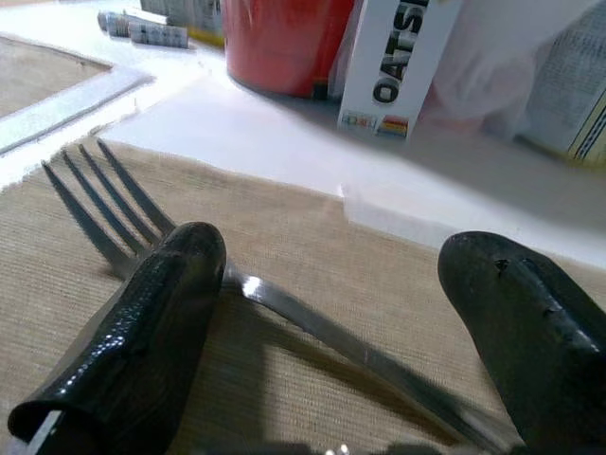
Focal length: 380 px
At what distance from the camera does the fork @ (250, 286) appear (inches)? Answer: That's 4.4 in.
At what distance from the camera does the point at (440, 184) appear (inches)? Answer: That's 7.6 in.
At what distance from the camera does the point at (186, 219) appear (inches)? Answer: That's 5.2 in.
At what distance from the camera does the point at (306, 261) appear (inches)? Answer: That's 4.9 in.
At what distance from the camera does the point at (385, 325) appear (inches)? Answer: That's 4.3 in.
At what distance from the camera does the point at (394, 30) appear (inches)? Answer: That's 7.6 in.
